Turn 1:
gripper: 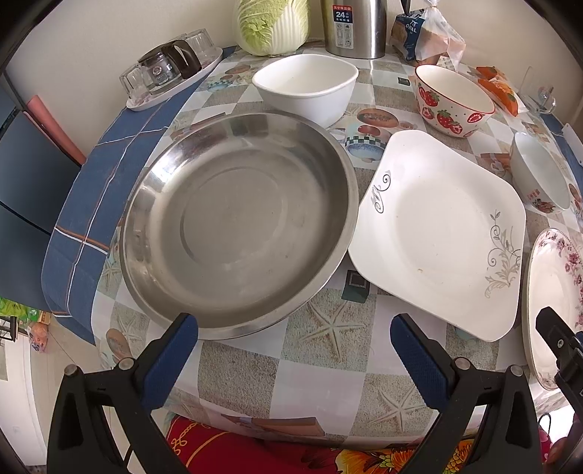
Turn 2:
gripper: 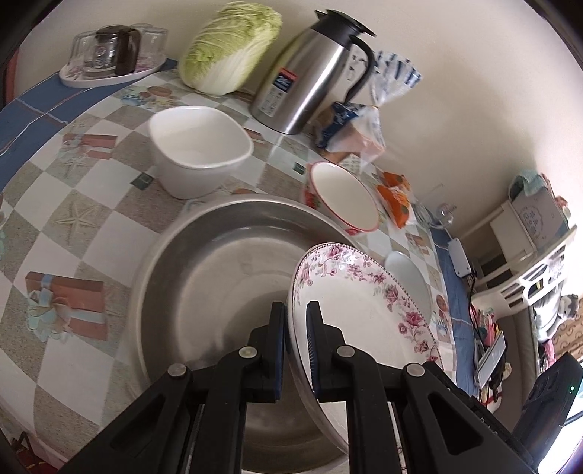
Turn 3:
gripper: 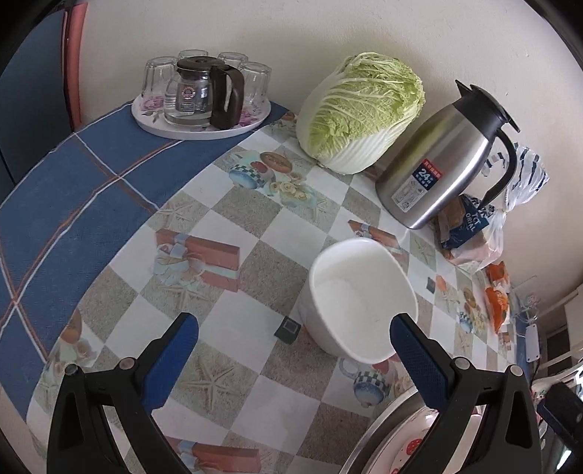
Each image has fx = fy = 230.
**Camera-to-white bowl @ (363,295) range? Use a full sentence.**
The photo places the white bowl @ (363,295) at a depth of 24.6 cm.

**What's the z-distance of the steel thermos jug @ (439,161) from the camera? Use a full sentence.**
The camera depth at the steel thermos jug @ (439,161) is 27.2 cm.

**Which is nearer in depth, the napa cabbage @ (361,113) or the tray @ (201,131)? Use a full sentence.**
From the camera's viewpoint, the closer of the napa cabbage @ (361,113) and the tray @ (201,131) is the napa cabbage.

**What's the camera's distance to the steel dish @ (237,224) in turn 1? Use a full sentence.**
In camera coordinates, the steel dish @ (237,224) in turn 1 has a depth of 20.8 cm.

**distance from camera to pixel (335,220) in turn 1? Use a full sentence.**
By my estimate, pixel (335,220) in turn 1 is 18.1 cm from the camera.

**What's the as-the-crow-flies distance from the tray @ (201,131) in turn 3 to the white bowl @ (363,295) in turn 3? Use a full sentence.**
The vector from the tray @ (201,131) in turn 3 to the white bowl @ (363,295) in turn 3 has a length of 31.4 cm.

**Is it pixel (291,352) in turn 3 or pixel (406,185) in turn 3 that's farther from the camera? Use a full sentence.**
Seen from the camera, of pixel (291,352) in turn 3 and pixel (406,185) in turn 3 the further one is pixel (406,185) in turn 3.

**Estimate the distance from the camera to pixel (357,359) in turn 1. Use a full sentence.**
Pixel (357,359) in turn 1 lies at roughly 14.7 cm from the camera.

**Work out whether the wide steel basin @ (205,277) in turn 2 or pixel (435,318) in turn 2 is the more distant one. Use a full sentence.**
Of the pair the wide steel basin @ (205,277) in turn 2 and pixel (435,318) in turn 2, the one farther out is pixel (435,318) in turn 2.

